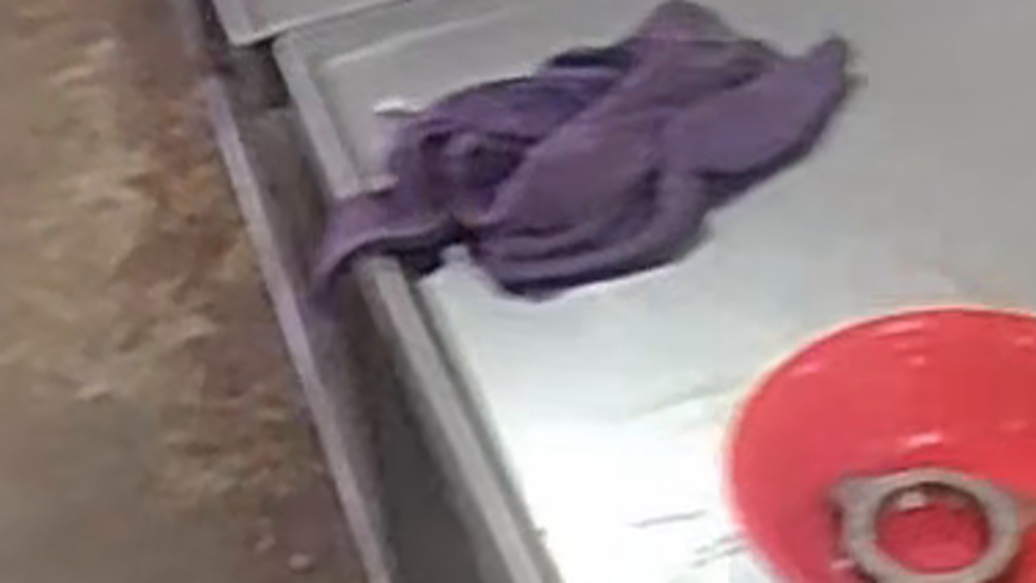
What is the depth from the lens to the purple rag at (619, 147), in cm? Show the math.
Opposite edges: (316, 274), (853, 57)
True size parallel to the image plane ≈ 29.3 cm
Apparent size = √((853 − 316)² + (274 − 57)²) = 579 px
Focal length ≈ 1940 px
Depth = focal length × true size / apparent size = 1940 × 29.3 / 579 = 98.2 cm
